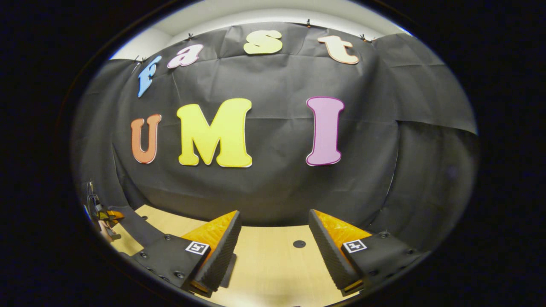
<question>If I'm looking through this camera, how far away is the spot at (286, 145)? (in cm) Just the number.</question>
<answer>69.6</answer>
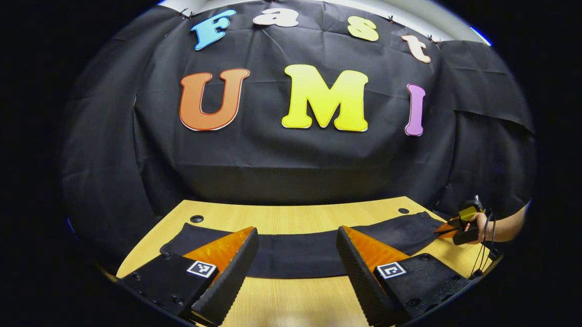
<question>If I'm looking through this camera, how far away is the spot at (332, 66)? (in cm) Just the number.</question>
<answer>52.5</answer>
